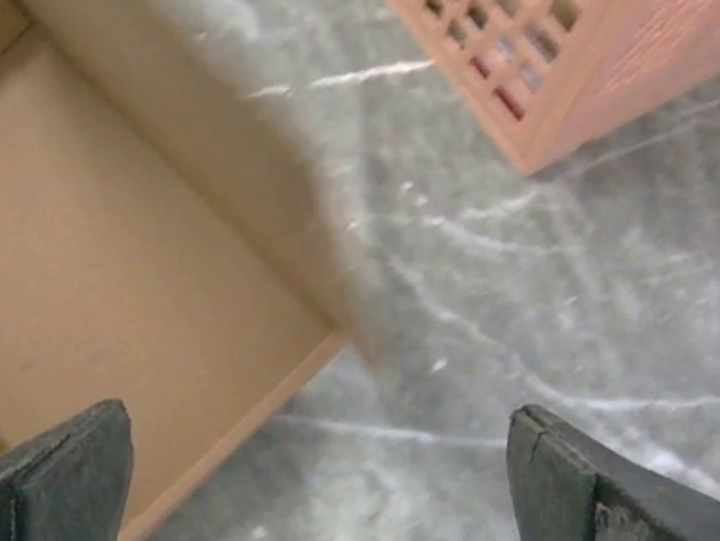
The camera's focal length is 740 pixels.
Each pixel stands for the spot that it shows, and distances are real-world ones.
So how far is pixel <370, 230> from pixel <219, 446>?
13.9 cm.
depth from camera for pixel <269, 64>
38.9 cm.
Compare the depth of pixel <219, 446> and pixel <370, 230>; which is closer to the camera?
Pixel <219, 446>.
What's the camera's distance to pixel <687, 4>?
30.8 cm.
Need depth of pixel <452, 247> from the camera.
35.8 cm.
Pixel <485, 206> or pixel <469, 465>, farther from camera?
Pixel <485, 206>.
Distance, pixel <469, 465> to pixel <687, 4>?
21.1 cm.
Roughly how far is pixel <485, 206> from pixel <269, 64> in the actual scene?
13.4 cm.
